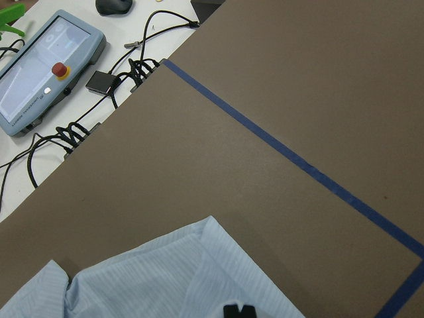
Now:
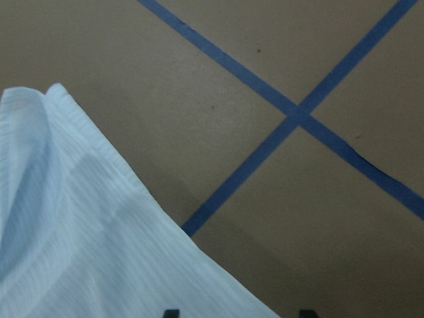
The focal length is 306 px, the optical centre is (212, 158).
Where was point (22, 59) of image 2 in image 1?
[165, 184]
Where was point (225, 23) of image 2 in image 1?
[351, 170]
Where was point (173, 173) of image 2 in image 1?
[325, 303]
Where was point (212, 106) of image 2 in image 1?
[352, 244]
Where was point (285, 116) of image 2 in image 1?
[421, 259]
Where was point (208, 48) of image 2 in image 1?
[339, 191]
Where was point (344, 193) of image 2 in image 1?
out of view
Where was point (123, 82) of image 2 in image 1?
[264, 214]
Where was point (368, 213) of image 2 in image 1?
out of view
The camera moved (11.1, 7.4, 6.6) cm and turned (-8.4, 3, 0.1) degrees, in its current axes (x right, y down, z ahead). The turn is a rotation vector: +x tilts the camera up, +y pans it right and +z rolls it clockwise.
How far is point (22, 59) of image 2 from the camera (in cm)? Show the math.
Same point in image 1: (165, 184)
Lens distortion: small
Corrected for the turn = (165, 184) rotated by (8.4, -3, -0.1) degrees = (149, 139)
Parallax in x = 149 - 22 = 127 px
Pixels from centre = 149 - 212 = -63 px
Depth = (focal length * move right - pixels from centre * move ahead) / parallax = (306 * 11.1 - (-63) * 6.6) / 127 = (3396.6 - (-415.8)) / 127 = 3812.4 / 127 = 30.0 cm
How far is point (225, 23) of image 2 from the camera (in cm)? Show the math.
Same point in image 1: (351, 170)
Lens distortion: small
Corrected for the turn = (351, 170) rotated by (8.4, -3, -0.1) degrees = (333, 125)
Parallax in x = 333 - 225 = 108 px
Pixels from centre = 333 - 212 = 121 px
Depth = (focal length * move right - pixels from centre * move ahead) / parallax = (306 * 11.1 - 121 * 6.6) / 108 = (3396.6 - 798.6) / 108 = 2598 / 108 = 24.1 cm
